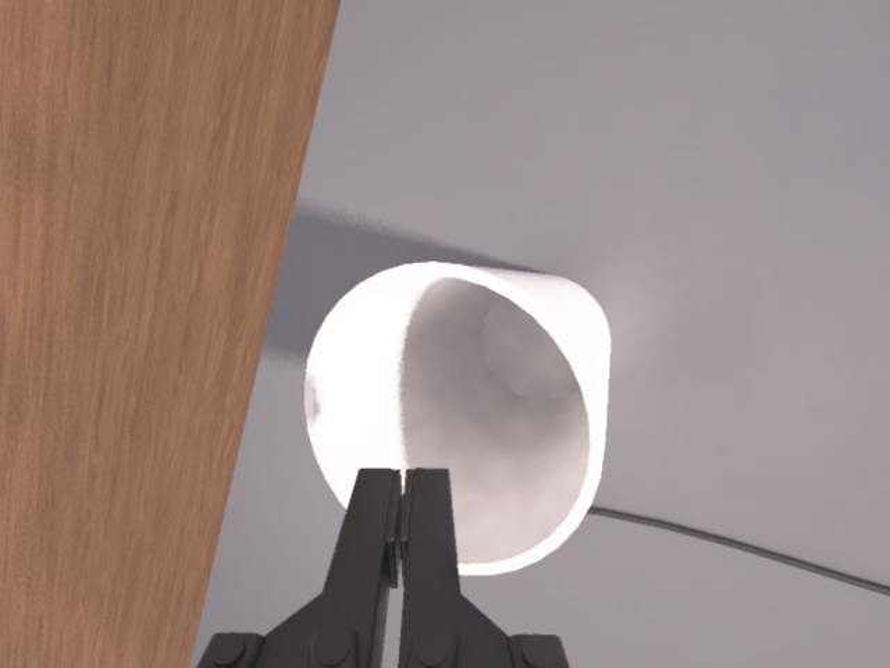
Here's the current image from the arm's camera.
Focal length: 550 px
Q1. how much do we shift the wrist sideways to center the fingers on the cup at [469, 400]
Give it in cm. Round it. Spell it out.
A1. Right by two centimetres.

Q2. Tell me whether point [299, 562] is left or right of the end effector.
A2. Left.

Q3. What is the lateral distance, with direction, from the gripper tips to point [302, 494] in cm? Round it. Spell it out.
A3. Left by eight centimetres.

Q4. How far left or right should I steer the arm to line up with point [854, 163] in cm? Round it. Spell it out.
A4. Right by fifteen centimetres.

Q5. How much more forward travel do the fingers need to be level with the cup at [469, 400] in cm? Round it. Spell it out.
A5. Ten centimetres.

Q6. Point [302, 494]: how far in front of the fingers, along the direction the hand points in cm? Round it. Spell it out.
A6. Fourteen centimetres.

